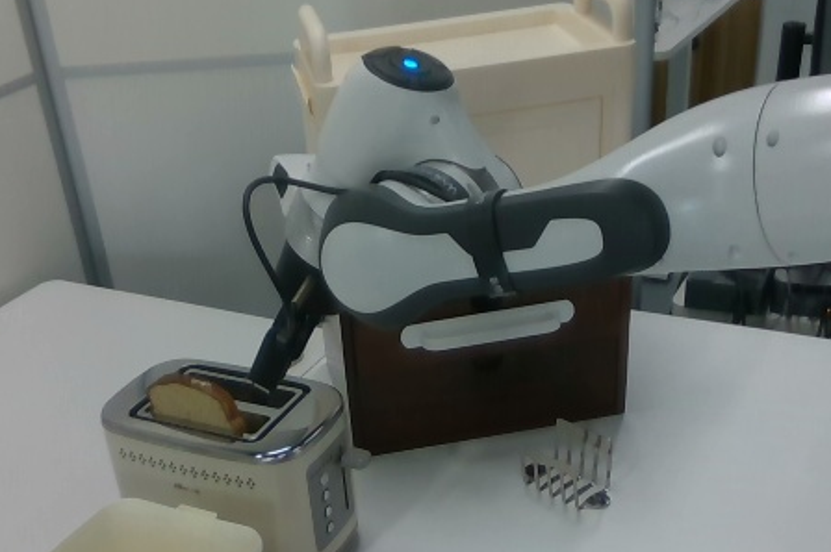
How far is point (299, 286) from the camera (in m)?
0.956
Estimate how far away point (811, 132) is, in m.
0.629
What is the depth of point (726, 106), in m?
0.677
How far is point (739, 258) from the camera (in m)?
0.690
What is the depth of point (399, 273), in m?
0.764
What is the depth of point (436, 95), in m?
0.819
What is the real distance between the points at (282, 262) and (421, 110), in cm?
20.4
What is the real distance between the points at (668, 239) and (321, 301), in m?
0.356
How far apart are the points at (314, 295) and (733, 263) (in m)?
0.375
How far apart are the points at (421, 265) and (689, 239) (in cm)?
17.4
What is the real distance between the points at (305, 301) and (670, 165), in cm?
37.5
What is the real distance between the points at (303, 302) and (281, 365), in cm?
5.8
